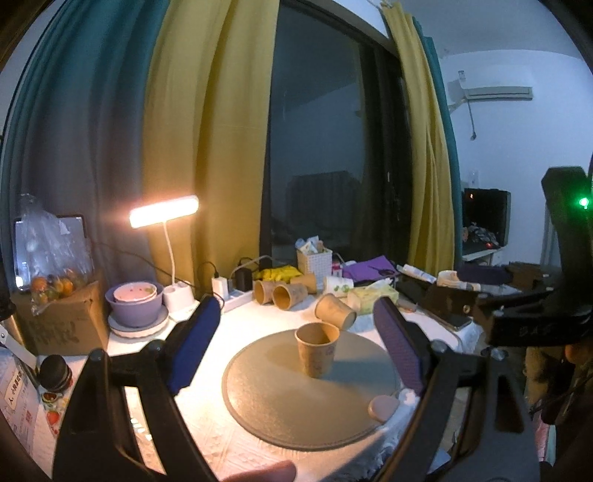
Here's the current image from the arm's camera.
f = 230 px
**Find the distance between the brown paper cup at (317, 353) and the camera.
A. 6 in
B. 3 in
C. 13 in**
C

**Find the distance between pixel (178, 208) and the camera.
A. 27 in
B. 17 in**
B

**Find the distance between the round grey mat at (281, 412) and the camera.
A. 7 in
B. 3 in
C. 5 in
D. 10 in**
D

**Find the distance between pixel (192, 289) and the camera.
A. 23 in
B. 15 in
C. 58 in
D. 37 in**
A

